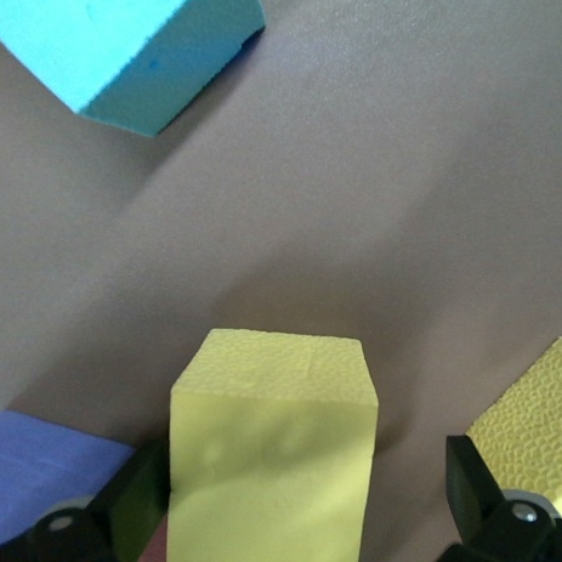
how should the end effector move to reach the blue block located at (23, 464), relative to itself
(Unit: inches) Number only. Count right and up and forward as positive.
-4.0, -0.4, 0.1
